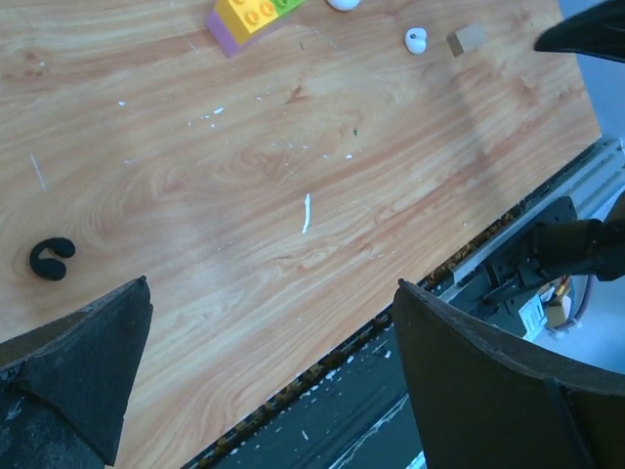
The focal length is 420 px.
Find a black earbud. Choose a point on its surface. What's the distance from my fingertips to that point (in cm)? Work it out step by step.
Where the fingertips would meet: at (271, 288), depth: about 14.9 cm
Black earbud: at (50, 264), depth: about 24.7 cm
Ahead = object depth - fingertip depth = 24.7 - 14.9 = 9.8 cm
Right of the fingertips: about -13.1 cm
Down from the fingertips: about -0.2 cm
Distance = sqrt(ahead^2 + right^2 + down^2) = sqrt(9.8^2 + (-13.1)^2 + (-0.2)^2) = 16.4 cm
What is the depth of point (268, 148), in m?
0.336
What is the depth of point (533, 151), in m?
0.528
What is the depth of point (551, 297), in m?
0.511
